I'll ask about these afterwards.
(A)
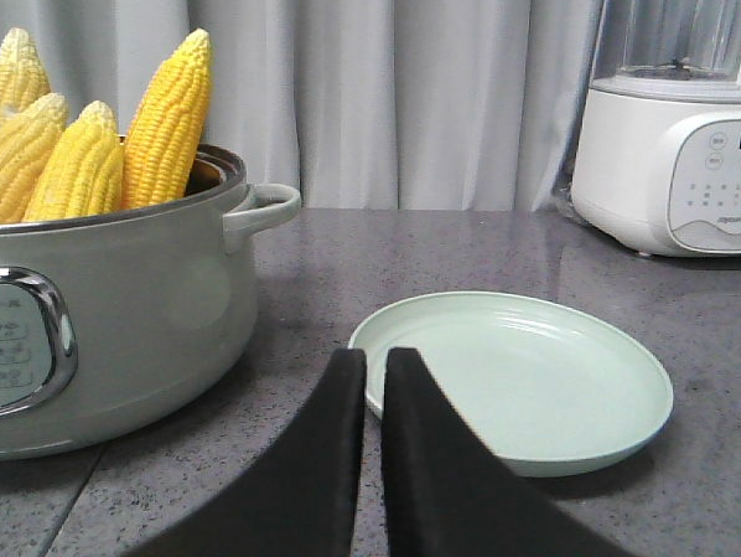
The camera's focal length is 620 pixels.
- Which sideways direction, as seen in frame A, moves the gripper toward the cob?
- left
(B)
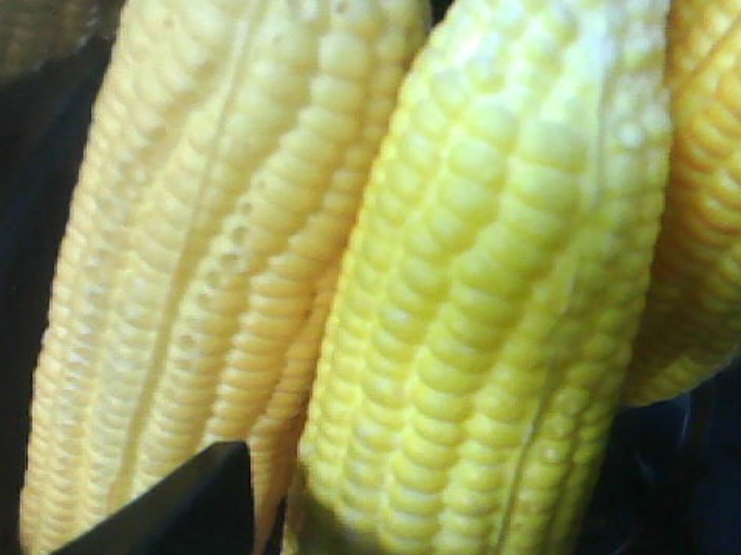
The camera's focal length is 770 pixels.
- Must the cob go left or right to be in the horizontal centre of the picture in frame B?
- left
